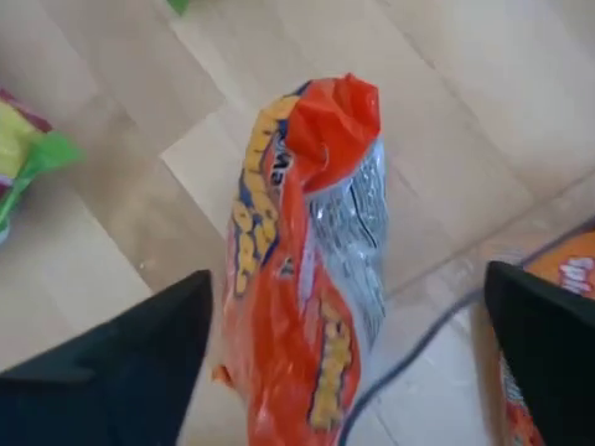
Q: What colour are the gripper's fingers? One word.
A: Black
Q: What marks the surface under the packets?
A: It has a pale wood-like look with straight lines between planks.
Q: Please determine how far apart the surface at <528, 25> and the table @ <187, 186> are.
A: The vector from the surface at <528, 25> to the table @ <187, 186> has a length of 18.9 cm.
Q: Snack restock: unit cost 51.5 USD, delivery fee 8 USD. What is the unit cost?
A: 51.5 USD
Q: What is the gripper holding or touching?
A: The gripper doesn't appear to be holding anything.
